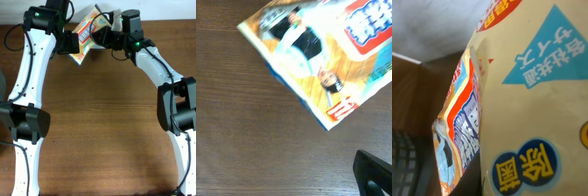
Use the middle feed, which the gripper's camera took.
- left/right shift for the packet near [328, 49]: Right by 0.053 m
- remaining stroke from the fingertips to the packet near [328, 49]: 0.087 m
